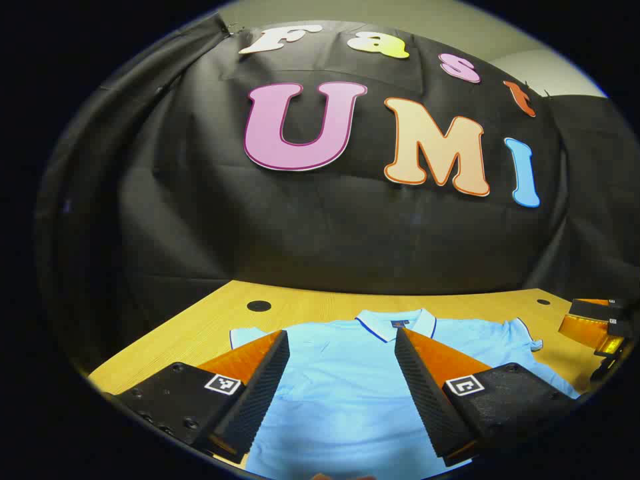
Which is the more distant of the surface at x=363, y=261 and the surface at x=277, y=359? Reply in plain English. The surface at x=363, y=261 is deeper.
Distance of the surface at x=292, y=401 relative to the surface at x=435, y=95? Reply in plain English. Around 80.2 centimetres, point to point.
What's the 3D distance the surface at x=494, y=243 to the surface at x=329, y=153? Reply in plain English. The distance is about 52.7 centimetres.
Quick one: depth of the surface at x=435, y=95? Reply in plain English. The surface at x=435, y=95 sits about 40.9 centimetres away.
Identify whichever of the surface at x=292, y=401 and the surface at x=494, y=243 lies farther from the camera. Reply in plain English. That's the surface at x=494, y=243.
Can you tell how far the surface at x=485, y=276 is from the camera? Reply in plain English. The depth is 47.4 centimetres.
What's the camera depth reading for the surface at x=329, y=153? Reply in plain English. Depth: 46.4 centimetres.
